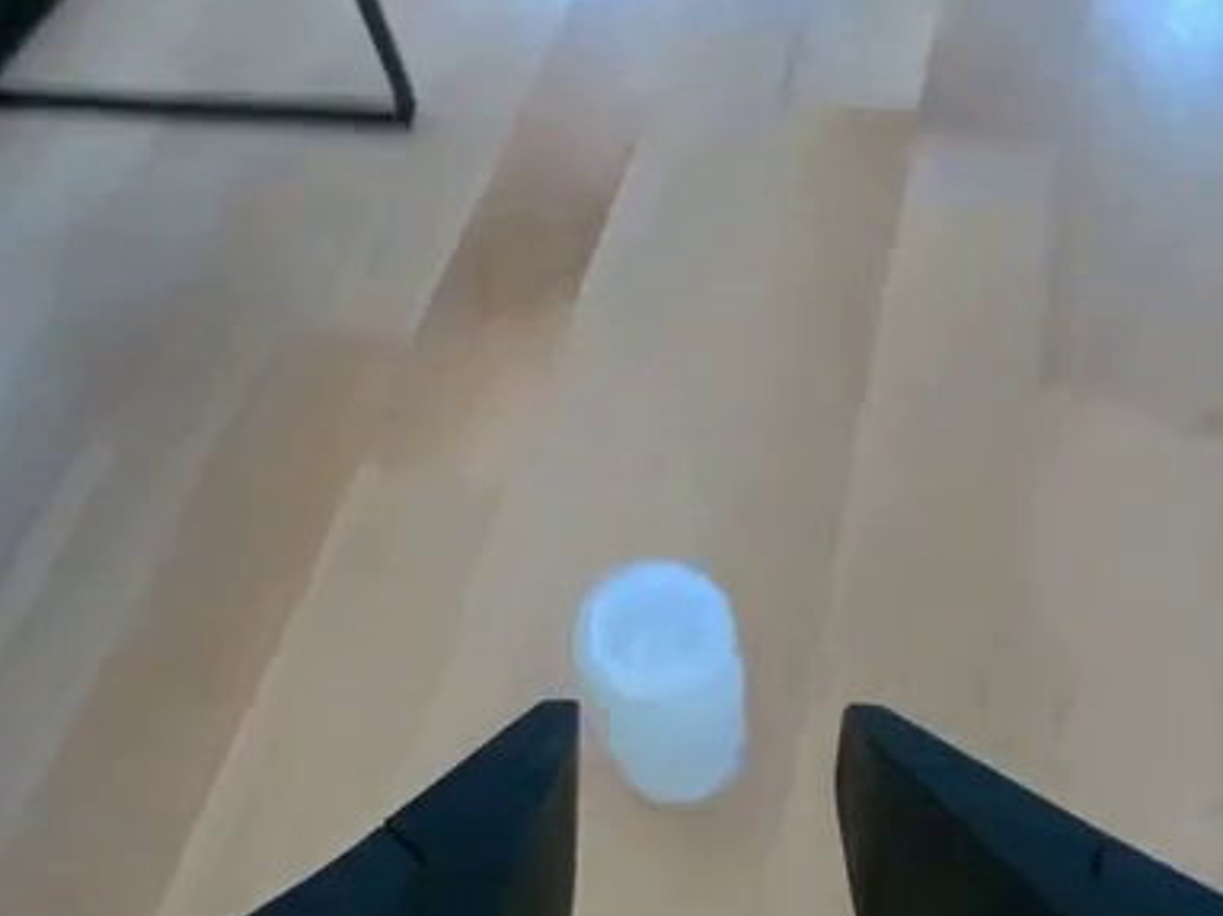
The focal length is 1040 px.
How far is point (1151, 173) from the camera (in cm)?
32.0
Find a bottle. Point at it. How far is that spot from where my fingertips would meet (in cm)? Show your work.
Where the fingertips would meet: pixel (714, 758), depth ≈ 11.0 cm
Bottle: pixel (659, 671), depth ≈ 19.5 cm
Ahead = object depth − fingertip depth = 19.5 − 11.0 = 8.5 cm
Right of the fingertips ≈ -0.2 cm
Down from the fingertips ≈ -0.1 cm
Distance = √(ahead² + right² + down²) = √(8.5² + (-0.2)² + (-0.1)²) = 8.5 cm
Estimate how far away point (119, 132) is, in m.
0.407
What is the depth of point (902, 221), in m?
0.325
